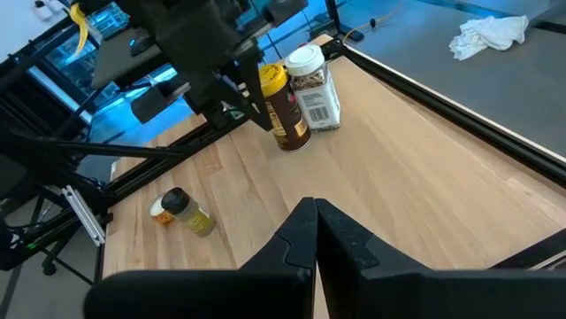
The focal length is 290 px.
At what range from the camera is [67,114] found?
2651mm

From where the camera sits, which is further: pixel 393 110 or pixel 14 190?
pixel 14 190

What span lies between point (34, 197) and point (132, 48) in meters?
2.15

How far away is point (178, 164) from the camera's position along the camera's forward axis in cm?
73.0

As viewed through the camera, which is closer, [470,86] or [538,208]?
[538,208]

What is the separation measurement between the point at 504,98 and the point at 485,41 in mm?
514

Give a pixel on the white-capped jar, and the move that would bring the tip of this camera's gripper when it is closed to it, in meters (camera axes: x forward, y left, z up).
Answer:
(315, 87), offset (0.232, -0.022, 0.106)

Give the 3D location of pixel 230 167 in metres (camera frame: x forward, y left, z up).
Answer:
(0.649, 0.131, -0.016)

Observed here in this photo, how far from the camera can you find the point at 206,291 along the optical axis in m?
0.04

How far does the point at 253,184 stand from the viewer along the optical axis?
58.7 cm

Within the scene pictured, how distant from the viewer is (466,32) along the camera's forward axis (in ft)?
6.03

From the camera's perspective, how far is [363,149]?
1.142 feet

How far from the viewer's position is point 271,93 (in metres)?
0.34

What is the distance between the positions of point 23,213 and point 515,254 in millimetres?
3038

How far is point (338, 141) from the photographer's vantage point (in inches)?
14.71

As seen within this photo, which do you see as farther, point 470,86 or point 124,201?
point 470,86

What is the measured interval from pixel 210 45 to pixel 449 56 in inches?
78.53

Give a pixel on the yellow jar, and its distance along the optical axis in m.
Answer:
[285,112], 0.356 m

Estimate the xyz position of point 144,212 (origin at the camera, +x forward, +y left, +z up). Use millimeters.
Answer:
(658, 332, -118)
